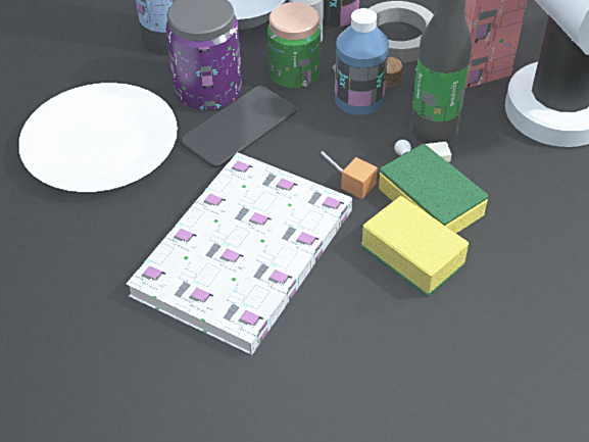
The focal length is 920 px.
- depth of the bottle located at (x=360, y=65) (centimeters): 112.5
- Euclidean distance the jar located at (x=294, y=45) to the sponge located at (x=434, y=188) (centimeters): 26.7
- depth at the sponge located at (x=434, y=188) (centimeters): 105.2
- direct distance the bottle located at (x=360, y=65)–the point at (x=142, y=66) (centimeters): 31.7
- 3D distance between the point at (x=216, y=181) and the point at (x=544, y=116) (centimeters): 40.8
